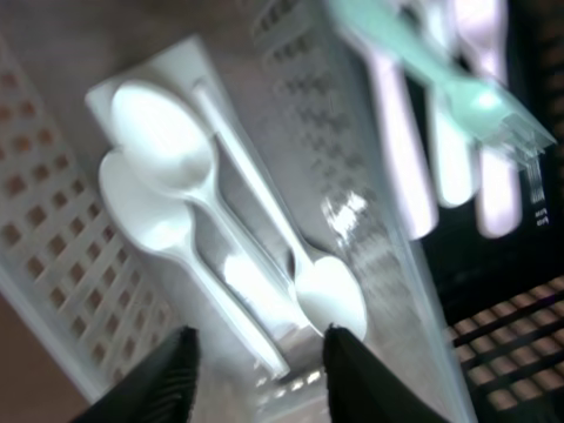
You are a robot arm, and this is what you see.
Between point <21, 344> and the spoons at <172, 176>, the lens is nearest to the spoons at <172, 176>.
Between point <215, 208> and point <455, 369>, the lens is nearest to point <455, 369>.
Between the teal fork at <442, 71> and point <277, 228>, the lens is nearest to the teal fork at <442, 71>.
